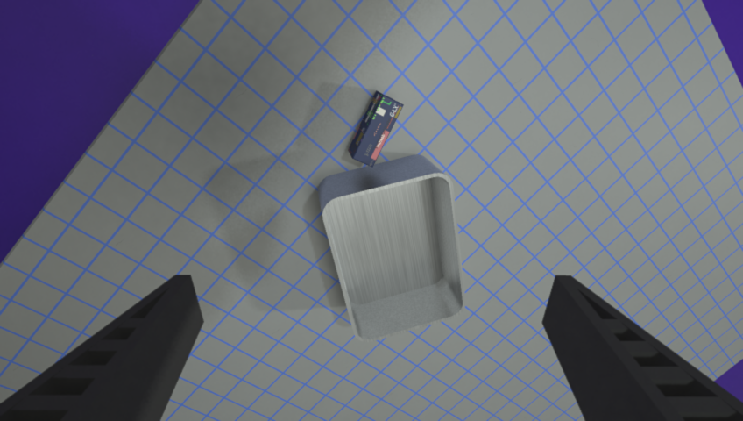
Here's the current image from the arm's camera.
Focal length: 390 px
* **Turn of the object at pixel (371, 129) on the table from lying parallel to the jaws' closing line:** 63°
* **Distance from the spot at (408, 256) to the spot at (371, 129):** 0.146m
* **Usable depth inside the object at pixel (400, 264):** 0.053m
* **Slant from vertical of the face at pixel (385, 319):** 0°
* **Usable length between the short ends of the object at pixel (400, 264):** 0.143m
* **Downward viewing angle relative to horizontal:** 64°
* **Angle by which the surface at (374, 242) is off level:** 0°
